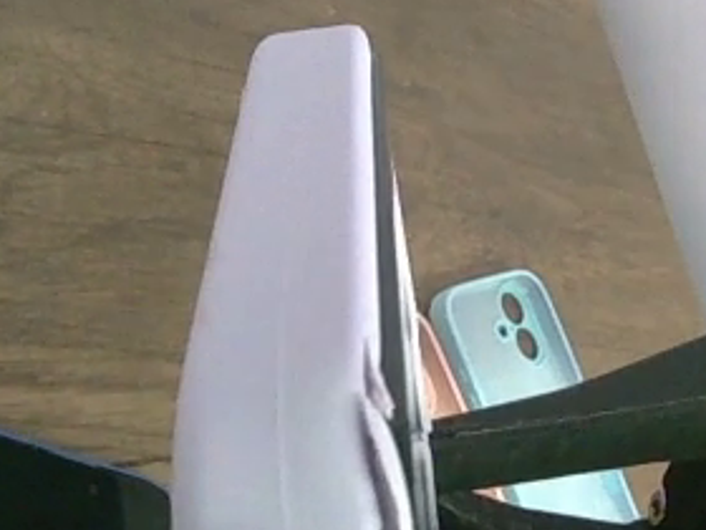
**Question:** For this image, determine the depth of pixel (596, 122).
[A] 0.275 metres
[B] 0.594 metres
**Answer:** [B] 0.594 metres

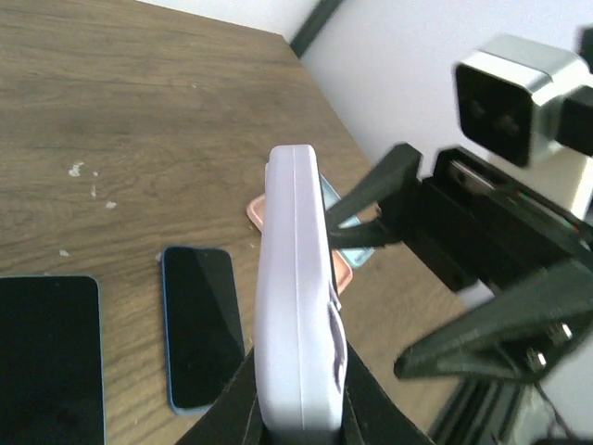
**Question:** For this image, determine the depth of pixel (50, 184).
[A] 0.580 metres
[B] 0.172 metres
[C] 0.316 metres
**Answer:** [C] 0.316 metres

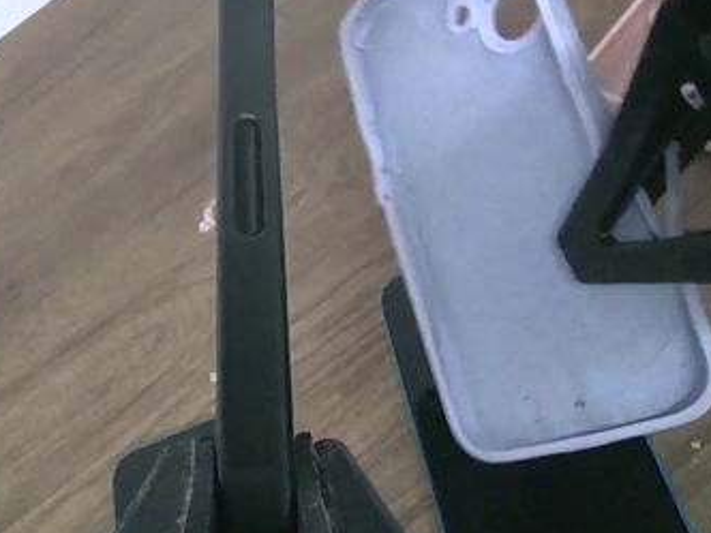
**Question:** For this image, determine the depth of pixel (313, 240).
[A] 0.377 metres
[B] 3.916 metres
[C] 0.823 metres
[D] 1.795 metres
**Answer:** [A] 0.377 metres

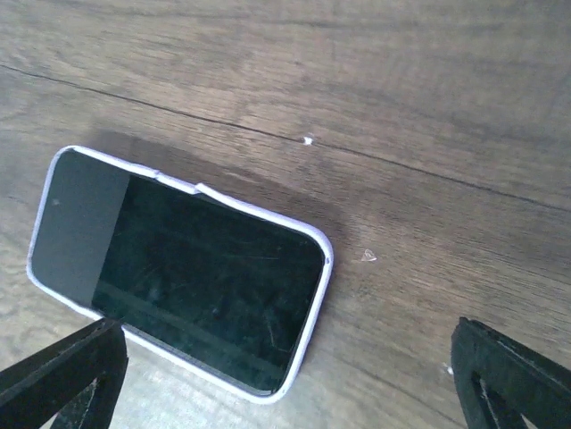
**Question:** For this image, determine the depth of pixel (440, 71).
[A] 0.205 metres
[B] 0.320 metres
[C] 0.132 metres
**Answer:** [C] 0.132 metres

